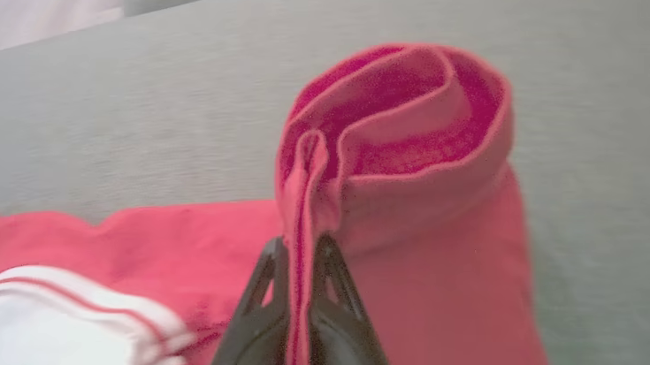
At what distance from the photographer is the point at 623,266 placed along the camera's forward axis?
18.4cm

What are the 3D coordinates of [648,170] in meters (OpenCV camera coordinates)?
(0.148, -0.005, 0.208)

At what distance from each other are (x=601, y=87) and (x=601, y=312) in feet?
0.410

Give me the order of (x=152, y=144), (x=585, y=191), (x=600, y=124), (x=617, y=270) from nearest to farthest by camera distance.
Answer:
(x=617, y=270)
(x=585, y=191)
(x=600, y=124)
(x=152, y=144)

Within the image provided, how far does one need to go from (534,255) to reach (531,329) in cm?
4.0

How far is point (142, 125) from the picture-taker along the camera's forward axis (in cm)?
27.7

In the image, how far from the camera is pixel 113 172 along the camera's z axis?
0.257 metres

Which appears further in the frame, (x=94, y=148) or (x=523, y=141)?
(x=94, y=148)

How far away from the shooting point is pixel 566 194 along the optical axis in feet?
0.675

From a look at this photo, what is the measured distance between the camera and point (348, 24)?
0.310 m

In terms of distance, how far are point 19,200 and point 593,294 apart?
0.314 m

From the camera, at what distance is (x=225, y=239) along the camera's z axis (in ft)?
0.666

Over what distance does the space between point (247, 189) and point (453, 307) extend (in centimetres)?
12.3

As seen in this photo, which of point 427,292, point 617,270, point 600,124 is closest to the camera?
point 427,292

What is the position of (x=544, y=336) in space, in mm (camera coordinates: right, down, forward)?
(87, 61, 173)

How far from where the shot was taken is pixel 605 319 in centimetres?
17.4

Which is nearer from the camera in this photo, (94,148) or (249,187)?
(249,187)

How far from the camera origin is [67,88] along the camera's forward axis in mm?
326

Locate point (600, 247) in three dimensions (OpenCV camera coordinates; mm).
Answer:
(117, 28, 190)

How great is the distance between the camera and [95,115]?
0.969ft

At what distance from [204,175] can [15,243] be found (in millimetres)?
108

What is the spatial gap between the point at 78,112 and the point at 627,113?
33.6cm

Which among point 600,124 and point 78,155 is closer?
point 600,124
